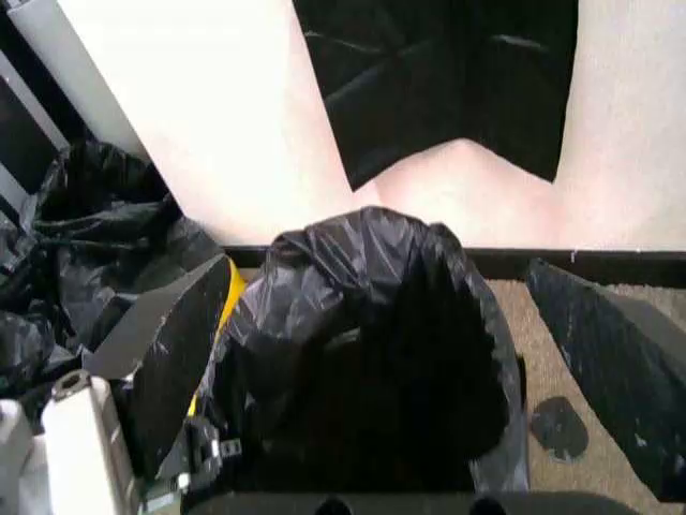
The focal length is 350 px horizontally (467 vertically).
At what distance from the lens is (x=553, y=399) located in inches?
18.58

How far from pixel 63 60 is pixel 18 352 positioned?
51.7 cm

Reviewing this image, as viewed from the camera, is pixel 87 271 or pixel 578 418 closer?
pixel 578 418

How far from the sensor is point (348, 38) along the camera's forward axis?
397 millimetres

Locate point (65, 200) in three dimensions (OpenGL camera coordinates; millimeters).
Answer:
(-637, 107, -800)

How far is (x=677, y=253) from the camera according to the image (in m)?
0.43

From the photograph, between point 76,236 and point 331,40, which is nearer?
point 331,40

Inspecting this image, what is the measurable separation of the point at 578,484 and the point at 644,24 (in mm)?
385

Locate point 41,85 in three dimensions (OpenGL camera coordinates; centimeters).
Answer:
(-72.7, 32.2, -83.8)

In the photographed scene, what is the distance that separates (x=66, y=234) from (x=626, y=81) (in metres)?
0.96

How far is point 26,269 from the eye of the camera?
727mm

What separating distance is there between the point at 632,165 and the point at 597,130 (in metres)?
0.05

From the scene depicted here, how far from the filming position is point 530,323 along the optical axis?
53.7cm

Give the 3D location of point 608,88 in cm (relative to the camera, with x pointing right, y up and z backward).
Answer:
(28.7, 13.8, -36.3)

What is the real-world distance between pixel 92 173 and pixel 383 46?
2.553ft

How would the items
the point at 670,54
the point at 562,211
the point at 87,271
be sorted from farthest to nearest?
the point at 87,271 > the point at 562,211 > the point at 670,54

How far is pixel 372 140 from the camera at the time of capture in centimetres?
46.4

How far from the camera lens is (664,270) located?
17.49 inches

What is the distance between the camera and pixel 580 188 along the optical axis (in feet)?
1.42

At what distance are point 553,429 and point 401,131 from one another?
358 millimetres

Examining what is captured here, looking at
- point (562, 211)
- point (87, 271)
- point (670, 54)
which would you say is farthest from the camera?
point (87, 271)

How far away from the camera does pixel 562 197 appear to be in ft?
1.48
